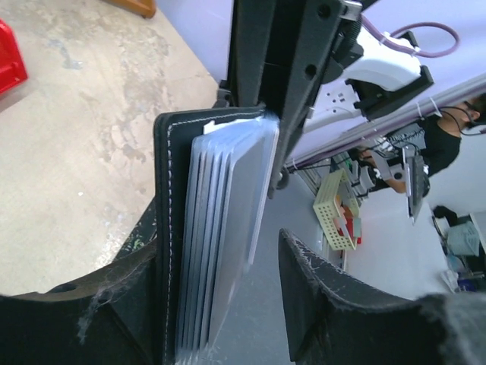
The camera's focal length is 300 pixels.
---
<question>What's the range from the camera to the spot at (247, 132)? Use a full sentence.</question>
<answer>In camera coordinates, the spot at (247, 132) has a depth of 0.115 m.</answer>
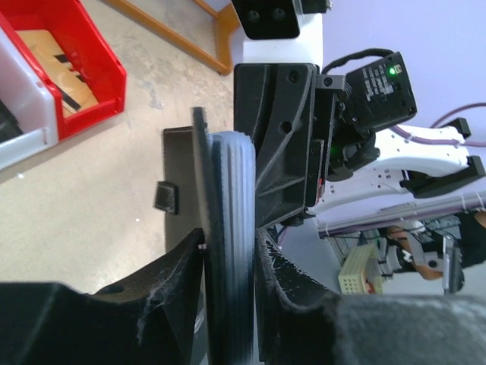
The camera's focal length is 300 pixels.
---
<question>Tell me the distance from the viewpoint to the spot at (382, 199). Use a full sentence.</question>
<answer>Relative to the camera, the spot at (382, 199) sits at a depth of 0.887 m.</answer>
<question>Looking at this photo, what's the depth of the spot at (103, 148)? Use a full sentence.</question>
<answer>Measured from the camera, the spot at (103, 148) is 0.447 m away.</answer>
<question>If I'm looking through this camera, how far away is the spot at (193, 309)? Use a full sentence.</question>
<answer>The spot at (193, 309) sits 0.101 m from the camera.</answer>
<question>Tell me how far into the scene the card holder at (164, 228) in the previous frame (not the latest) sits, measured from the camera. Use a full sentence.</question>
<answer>The scene depth at the card holder at (164, 228) in the previous frame (not the latest) is 0.086 m.</answer>
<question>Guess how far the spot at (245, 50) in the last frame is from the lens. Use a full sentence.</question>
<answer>The distance between the lens and the spot at (245, 50) in the last frame is 0.216 m.</answer>
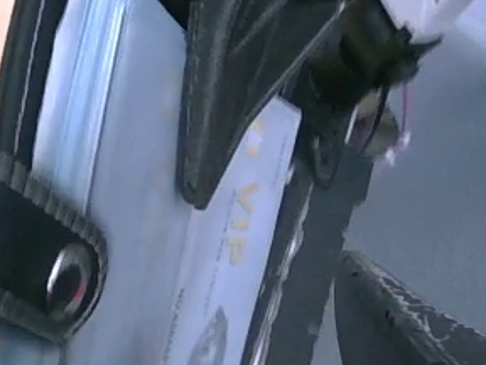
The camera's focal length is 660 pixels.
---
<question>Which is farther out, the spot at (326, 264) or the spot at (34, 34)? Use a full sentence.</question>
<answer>Depth comparison of the spot at (326, 264) and the spot at (34, 34): the farther is the spot at (326, 264).</answer>
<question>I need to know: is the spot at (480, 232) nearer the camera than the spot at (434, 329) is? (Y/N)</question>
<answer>N</answer>
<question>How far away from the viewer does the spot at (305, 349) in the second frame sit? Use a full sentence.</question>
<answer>The depth of the spot at (305, 349) in the second frame is 0.042 m.</answer>
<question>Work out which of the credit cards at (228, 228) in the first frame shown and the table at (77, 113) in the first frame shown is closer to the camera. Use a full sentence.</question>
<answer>Depth-wise, of the credit cards at (228, 228) in the first frame shown and the table at (77, 113) in the first frame shown, the nearer is the credit cards.</answer>
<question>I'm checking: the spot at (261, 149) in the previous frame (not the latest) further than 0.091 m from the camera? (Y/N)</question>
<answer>Y</answer>
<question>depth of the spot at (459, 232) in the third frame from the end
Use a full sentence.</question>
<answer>The range from the camera to the spot at (459, 232) in the third frame from the end is 2.662 m.</answer>
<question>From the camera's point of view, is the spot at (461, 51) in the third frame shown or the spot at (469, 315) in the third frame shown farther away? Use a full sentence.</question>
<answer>For the spot at (469, 315) in the third frame shown versus the spot at (461, 51) in the third frame shown, the deeper object is the spot at (461, 51) in the third frame shown.</answer>
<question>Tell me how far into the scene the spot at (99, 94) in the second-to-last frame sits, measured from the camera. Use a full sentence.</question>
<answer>From where the picture was taken, the spot at (99, 94) in the second-to-last frame is about 0.444 m away.</answer>
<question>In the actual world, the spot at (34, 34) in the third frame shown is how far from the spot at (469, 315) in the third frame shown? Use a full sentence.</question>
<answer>The estimated distance from the spot at (469, 315) in the third frame shown to the spot at (34, 34) in the third frame shown is 0.658 m.</answer>
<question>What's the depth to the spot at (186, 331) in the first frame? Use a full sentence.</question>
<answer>The spot at (186, 331) in the first frame lies at roughly 0.101 m from the camera.</answer>
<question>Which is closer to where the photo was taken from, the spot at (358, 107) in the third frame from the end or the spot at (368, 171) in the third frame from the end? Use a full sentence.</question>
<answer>Out of the spot at (358, 107) in the third frame from the end and the spot at (368, 171) in the third frame from the end, closest to the camera is the spot at (358, 107) in the third frame from the end.</answer>
